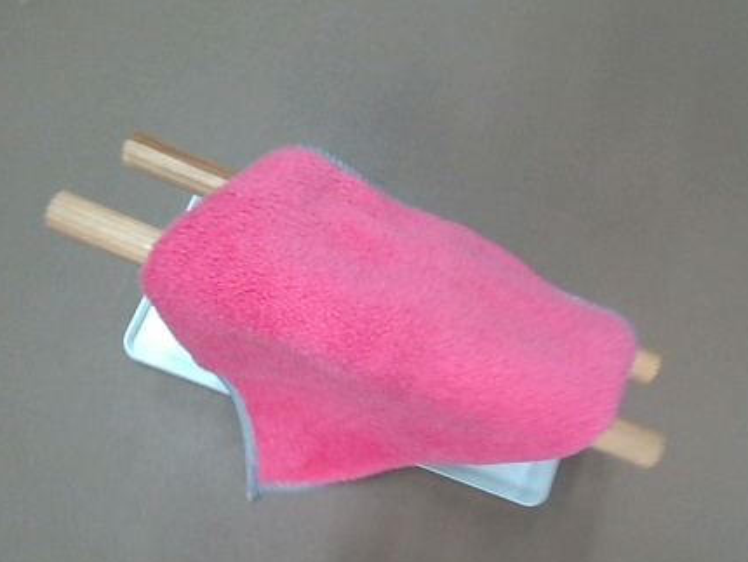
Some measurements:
distance camera the cloth
I need it in inches. Answer: 9.3 inches
Is the cloth's width under 10 inches? Answer: yes
